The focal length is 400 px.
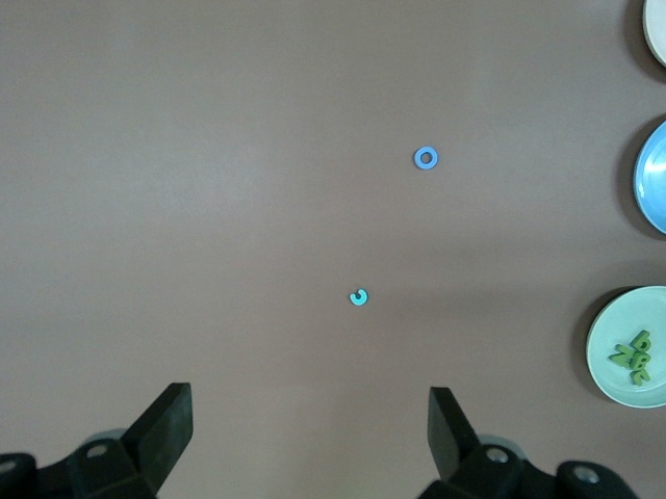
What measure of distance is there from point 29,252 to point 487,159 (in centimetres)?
71.3

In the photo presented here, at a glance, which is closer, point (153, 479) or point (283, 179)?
point (153, 479)

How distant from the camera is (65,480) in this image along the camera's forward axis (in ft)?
0.324

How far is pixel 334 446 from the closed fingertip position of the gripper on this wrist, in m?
0.557

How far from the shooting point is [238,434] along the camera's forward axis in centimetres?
65.3

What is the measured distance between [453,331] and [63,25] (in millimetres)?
735

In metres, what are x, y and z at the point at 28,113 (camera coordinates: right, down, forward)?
(-0.451, -0.206, 0.587)

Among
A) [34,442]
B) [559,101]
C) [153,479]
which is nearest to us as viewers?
[153,479]

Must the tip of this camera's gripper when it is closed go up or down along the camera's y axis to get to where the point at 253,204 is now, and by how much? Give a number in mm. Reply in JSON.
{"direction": "up", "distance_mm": 138}

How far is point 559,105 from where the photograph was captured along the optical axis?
0.605m

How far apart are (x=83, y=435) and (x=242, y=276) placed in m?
0.372

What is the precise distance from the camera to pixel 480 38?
0.591m

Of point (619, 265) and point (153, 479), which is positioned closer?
point (153, 479)

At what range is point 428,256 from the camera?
0.627 m

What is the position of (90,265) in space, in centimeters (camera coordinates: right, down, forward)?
(-37.8, 1.8, 61.5)

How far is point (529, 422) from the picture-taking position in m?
0.663

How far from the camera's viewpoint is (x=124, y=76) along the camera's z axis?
58.4 cm

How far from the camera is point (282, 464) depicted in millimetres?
661

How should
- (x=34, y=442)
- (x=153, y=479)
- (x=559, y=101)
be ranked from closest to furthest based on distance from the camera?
1. (x=153, y=479)
2. (x=559, y=101)
3. (x=34, y=442)

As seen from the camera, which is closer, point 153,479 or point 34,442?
point 153,479

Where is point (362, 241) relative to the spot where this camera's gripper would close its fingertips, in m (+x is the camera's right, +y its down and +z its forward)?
(0.051, -0.081, 0.457)

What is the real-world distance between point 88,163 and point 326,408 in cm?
52.5

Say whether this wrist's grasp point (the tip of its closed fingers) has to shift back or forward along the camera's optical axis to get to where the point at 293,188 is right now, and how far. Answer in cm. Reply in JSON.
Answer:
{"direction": "forward", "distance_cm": 44.5}

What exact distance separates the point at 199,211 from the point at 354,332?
11.92 inches

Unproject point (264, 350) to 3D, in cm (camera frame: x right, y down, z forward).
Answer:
(-11.3, 15.3, 63.8)

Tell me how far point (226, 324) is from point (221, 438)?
19.1cm

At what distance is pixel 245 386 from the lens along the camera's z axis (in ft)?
2.113
